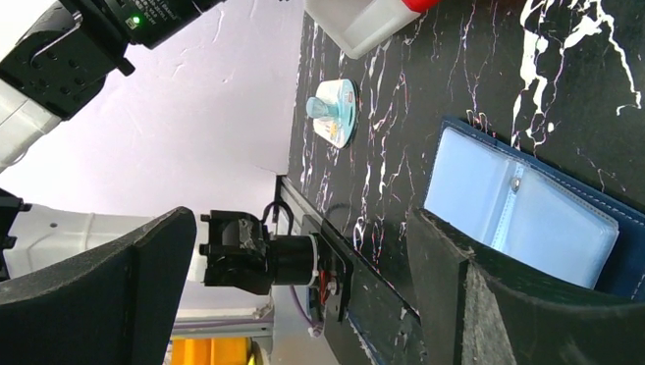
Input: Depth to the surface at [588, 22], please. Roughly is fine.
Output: 0.19 m.
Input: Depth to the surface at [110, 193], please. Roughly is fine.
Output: 0.74 m.
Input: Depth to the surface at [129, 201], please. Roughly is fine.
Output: 0.75 m.
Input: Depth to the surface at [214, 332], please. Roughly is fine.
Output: 0.82 m.
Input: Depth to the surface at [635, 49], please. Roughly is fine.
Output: 0.16 m.
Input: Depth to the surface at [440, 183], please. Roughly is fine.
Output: 0.27 m.
